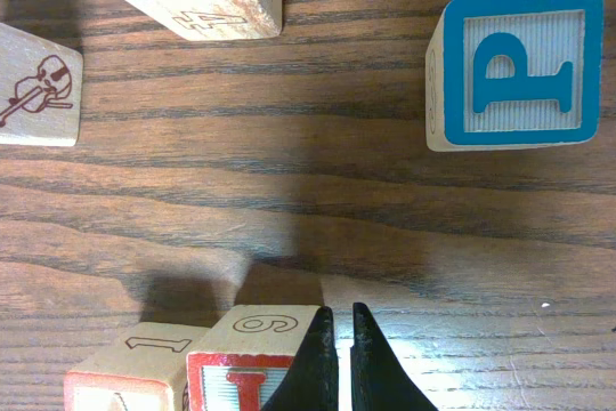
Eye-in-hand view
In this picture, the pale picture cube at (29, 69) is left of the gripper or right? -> My answer: left.
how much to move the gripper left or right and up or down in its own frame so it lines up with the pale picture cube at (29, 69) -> Move the gripper 3.2 inches left and 2.5 inches up.
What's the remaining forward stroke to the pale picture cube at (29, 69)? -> Close to 1.2 inches.
